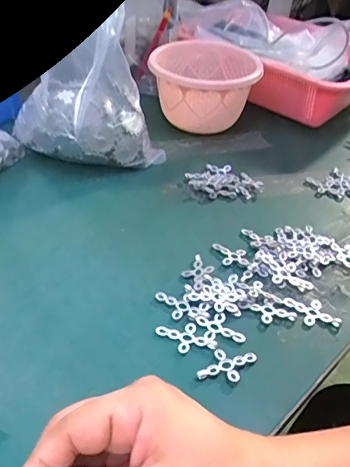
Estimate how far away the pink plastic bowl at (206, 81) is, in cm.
62.5
